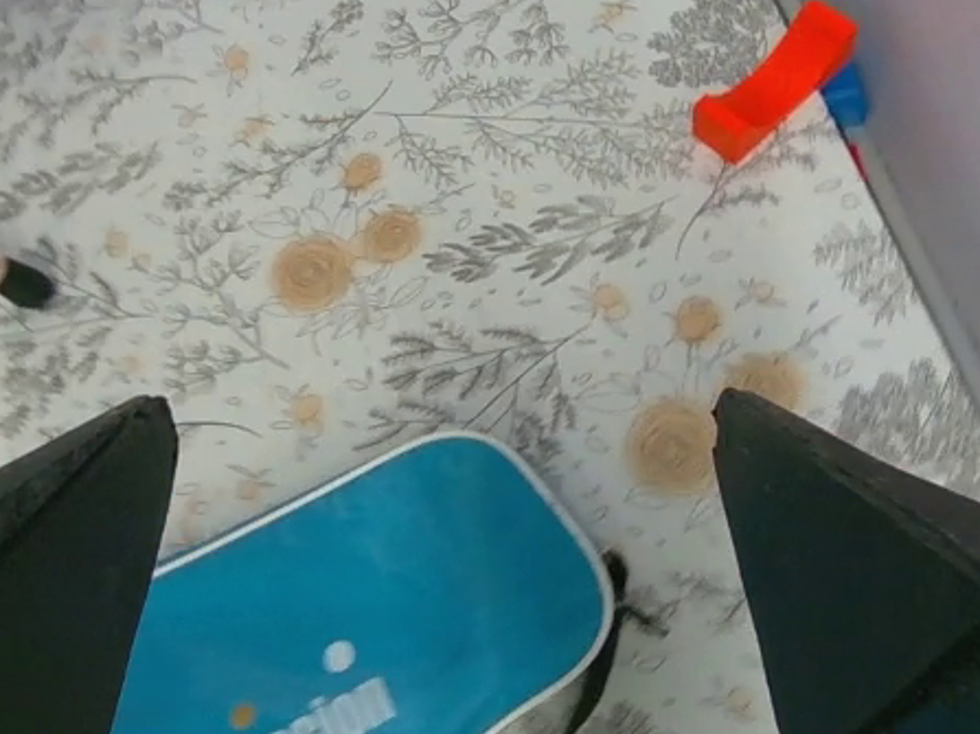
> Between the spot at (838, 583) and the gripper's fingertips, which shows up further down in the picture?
the spot at (838, 583)
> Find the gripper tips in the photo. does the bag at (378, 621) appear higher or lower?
lower
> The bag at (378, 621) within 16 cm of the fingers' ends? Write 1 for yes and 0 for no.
0
